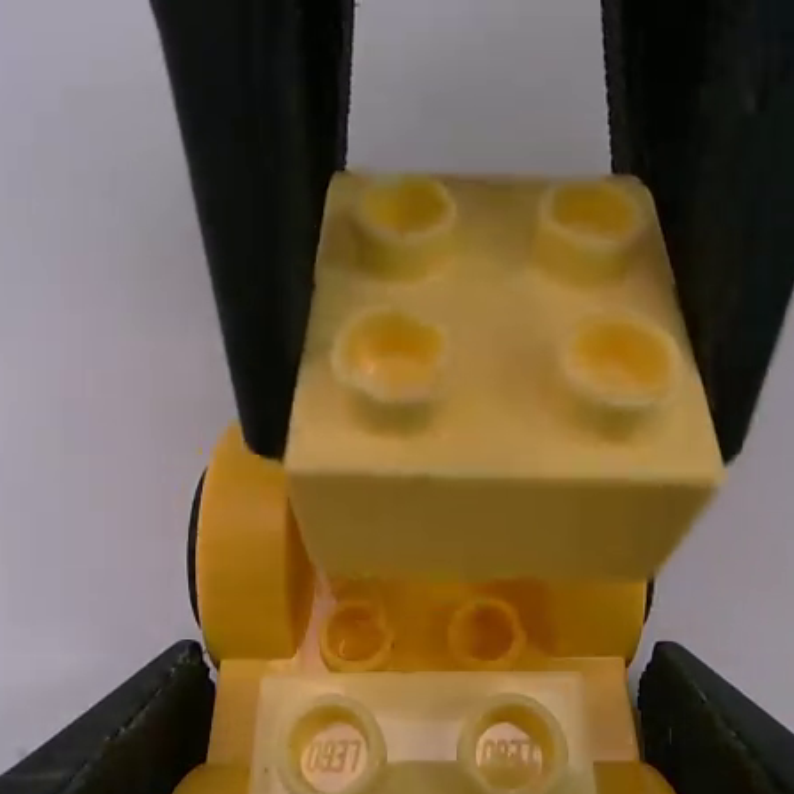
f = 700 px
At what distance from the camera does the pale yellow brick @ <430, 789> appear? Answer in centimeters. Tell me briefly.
The pale yellow brick @ <430, 789> sits about 6.5 centimetres away.
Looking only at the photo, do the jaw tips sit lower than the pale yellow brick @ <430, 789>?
No.
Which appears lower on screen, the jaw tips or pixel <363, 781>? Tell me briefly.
Pixel <363, 781> is lower in the image.
